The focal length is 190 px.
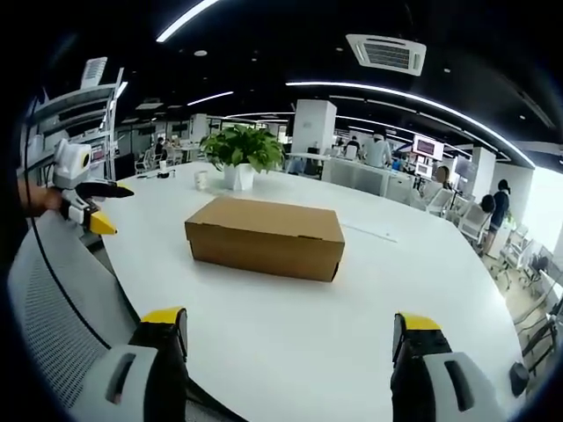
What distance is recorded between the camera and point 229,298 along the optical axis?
0.906 ft

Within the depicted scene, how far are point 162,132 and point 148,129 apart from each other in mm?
592

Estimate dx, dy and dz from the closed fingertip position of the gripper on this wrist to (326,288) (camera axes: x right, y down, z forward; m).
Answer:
(0.057, 0.061, 0.194)

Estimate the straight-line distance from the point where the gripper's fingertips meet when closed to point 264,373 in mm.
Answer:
135

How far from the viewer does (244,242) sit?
12.56 inches

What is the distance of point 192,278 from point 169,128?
289.33 inches

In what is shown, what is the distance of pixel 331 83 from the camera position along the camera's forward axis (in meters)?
3.351

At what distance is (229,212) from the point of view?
367 mm

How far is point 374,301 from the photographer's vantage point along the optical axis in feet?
0.965

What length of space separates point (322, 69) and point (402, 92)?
1.847 metres

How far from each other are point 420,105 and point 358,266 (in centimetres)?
562.2

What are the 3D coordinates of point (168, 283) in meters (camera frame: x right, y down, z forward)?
(-0.221, 0.106, 0.275)

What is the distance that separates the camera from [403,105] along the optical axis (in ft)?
12.339

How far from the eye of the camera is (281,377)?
166 mm

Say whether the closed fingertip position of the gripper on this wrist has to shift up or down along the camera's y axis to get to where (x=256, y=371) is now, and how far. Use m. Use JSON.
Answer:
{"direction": "down", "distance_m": 0.120}

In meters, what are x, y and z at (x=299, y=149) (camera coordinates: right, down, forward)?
(0.322, -2.430, 5.614)

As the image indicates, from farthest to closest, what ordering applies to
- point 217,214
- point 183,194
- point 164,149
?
point 164,149 → point 183,194 → point 217,214

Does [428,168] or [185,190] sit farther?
[428,168]

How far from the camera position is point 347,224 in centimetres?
59.9

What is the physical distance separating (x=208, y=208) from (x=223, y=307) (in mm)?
212

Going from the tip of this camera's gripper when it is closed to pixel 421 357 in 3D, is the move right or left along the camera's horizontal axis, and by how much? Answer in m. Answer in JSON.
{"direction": "right", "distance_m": 0.044}

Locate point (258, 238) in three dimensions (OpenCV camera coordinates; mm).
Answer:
(-53, 22, 312)

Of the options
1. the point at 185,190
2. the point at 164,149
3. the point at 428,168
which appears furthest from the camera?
the point at 164,149

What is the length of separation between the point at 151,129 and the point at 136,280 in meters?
7.237

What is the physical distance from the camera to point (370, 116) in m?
5.157

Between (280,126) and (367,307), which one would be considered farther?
(280,126)

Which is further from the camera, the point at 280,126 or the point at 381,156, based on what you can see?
the point at 280,126
